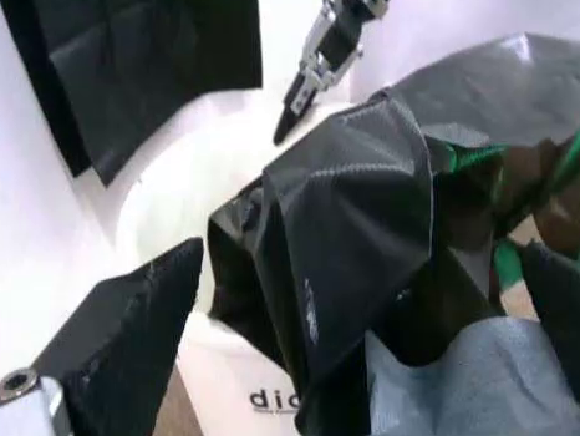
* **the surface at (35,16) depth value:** 40.2 centimetres
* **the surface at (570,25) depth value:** 61.7 centimetres
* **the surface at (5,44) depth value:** 42.8 centimetres
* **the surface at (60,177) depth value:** 49.1 centimetres
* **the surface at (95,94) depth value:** 46.0 centimetres
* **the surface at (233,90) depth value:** 62.5 centimetres
